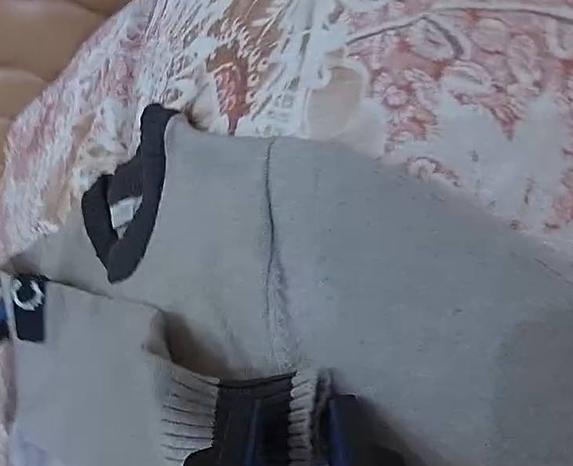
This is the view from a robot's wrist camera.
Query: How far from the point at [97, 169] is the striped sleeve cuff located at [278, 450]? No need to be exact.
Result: About 25 centimetres apart.
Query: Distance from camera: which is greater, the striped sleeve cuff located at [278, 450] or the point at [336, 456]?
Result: That would be the striped sleeve cuff located at [278, 450].
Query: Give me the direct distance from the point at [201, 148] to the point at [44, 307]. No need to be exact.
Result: 18 centimetres or so.
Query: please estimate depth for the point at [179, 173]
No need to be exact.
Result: Depth: 18 centimetres.
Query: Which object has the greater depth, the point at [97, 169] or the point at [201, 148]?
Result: The point at [97, 169] is the farther one.
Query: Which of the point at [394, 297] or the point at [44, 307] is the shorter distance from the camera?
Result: The point at [394, 297], by the look of it.
